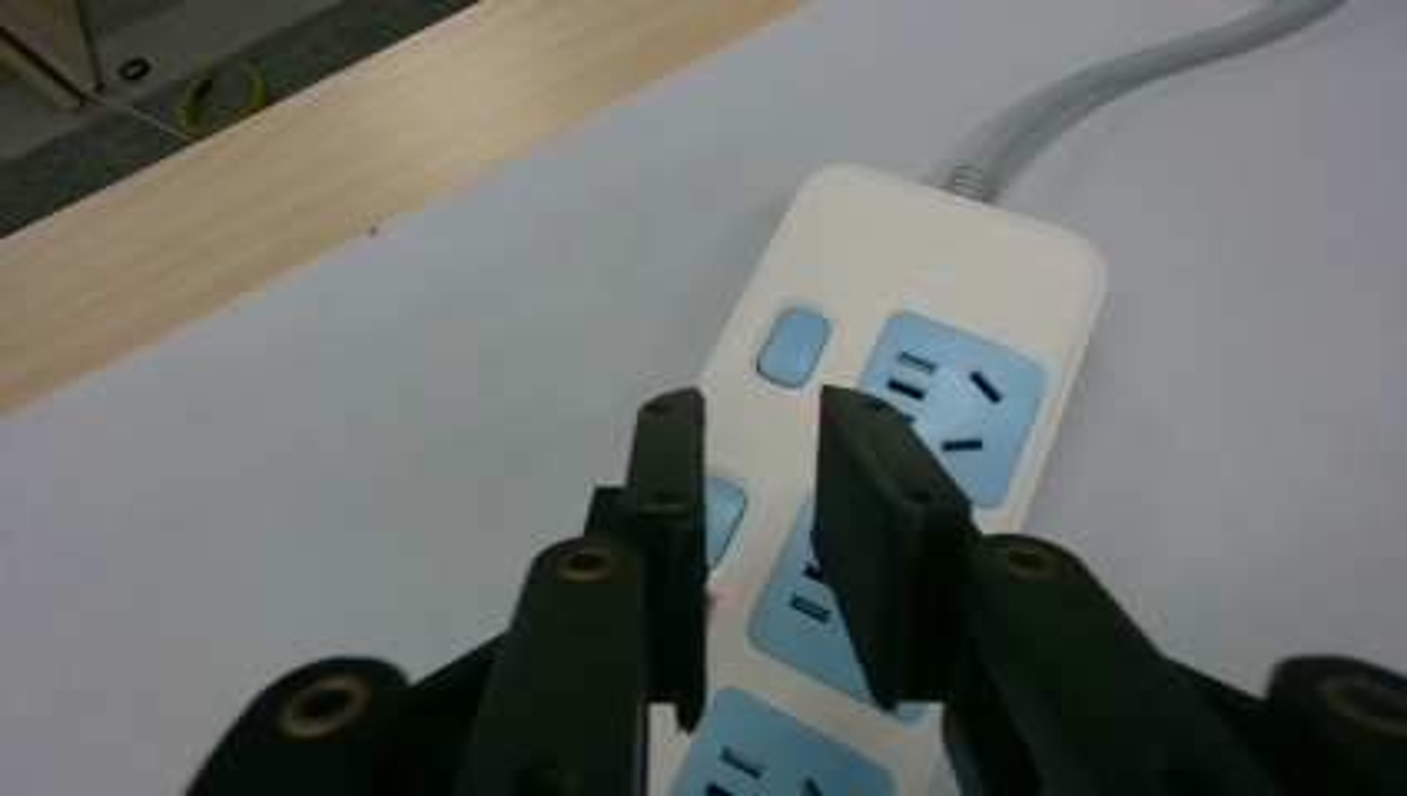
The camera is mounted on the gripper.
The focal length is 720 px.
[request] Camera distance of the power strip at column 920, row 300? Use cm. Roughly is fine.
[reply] Roughly 16 cm.
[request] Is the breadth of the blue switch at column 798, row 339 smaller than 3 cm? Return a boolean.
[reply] true
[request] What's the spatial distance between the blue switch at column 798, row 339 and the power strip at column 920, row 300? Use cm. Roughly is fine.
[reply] About 3 cm, straight-line.
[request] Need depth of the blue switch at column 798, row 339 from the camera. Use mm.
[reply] About 156 mm from the camera.
